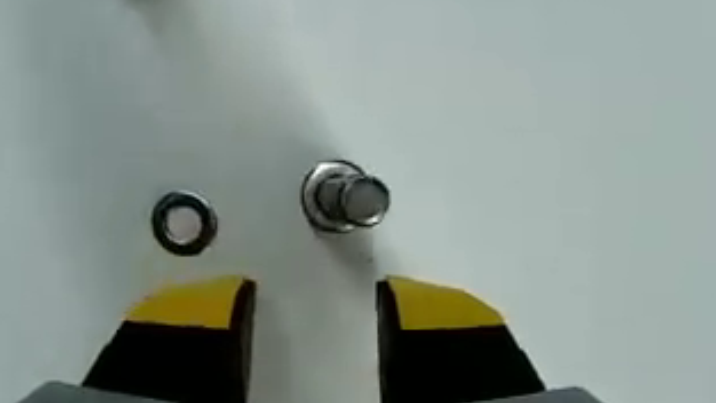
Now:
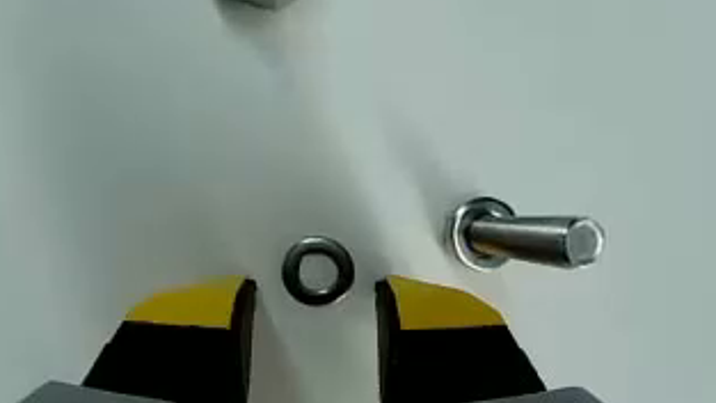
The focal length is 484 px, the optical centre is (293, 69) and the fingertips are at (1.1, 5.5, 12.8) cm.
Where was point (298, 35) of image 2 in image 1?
[182, 4]
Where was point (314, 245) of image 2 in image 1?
[183, 200]
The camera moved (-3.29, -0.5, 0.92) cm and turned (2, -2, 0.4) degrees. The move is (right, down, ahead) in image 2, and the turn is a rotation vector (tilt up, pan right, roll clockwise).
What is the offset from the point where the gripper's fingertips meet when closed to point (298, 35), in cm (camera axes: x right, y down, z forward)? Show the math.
Same point in image 1: (182, 4)
Lens distortion: small
With the camera's turn undone = (182, 4) rotated by (-2, 2, -0.4) degrees = (200, 22)
Parallax in x = 200 - 298 = -98 px
Pixels from centre = 200 - 293 = -93 px
Depth = (focal length × move right - pixels from centre × move ahead) / parallax = (484 × (-3.29) - (-93) × 0.92) / (-98) = (-1592.36 - (-85.56)) / (-98) = -1506.8 / (-98) = 15.4 cm
Right of the camera = (x - centre x) × depth / focal length = (298 - 293) × 15.4 / 484 = 0.2 cm
Down from the camera = (y - centre y) × depth / focal length = (35 - 69) × 15.4 / 484 = -1.1 cm
From the fingertips = (right, down, depth) - fingertips = (0.2, -1.1, 15.4) - (1.1, 5.5, 12.8) = (-0.9, -6.6, 2.6) cm
Is that point where the fingertips would close? no
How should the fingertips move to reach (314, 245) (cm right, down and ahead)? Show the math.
Same point in image 1: (183, 200)
Lens distortion: small
With the camera's turn undone = (183, 200) rotated by (-2, 2, -0.4) degrees = (201, 218)
Parallax in x = 201 - 314 = -113 px
Pixels from centre = 201 - 293 = -92 px
Depth = (focal length × move right - pixels from centre × move ahead) / parallax = (484 × (-3.29) - (-92) × 0.92) / (-113) = (-1592.36 - (-84.64)) / (-113) = -1507.72 / (-113) = 13.3 cm
Right of the camera ≈ 0.6 cm
Down from the camera ≈ 5.1 cm
From the fingertips = (right, down, depth) - fingertips = (0.6, 5.1, 13.3) - (1.1, 5.5, 12.8) = (-0.5, -0.4, 0.5) cm
Is that point where the fingertips would close? maybe
